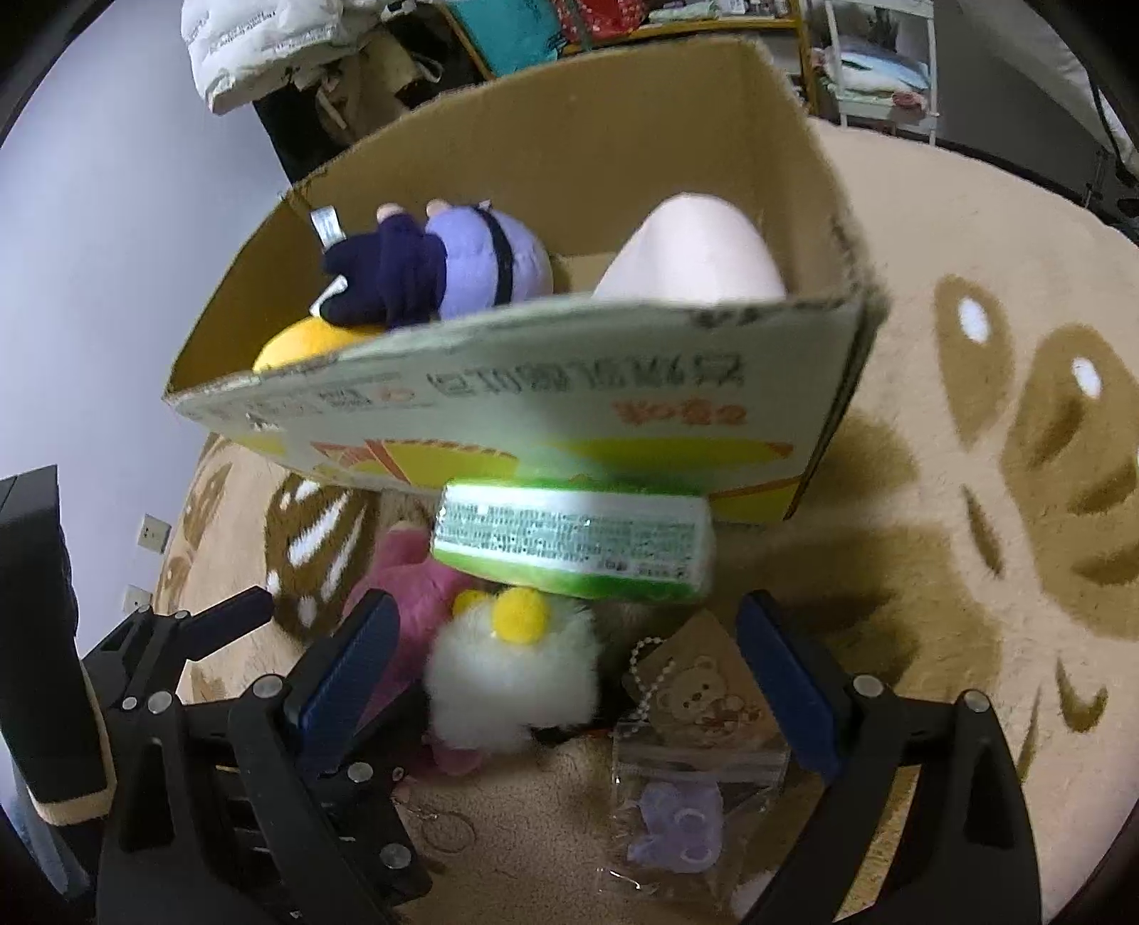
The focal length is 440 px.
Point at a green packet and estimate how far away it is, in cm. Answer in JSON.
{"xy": [591, 541], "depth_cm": 10.6}
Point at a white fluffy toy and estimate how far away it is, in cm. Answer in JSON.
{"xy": [512, 666], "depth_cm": 10.8}
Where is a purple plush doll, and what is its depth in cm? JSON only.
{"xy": [472, 258], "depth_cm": 15.6}
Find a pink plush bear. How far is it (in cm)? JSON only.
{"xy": [425, 589], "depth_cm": 14.3}
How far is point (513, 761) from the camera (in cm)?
14.0
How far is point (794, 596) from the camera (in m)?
0.128
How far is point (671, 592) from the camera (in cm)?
9.7
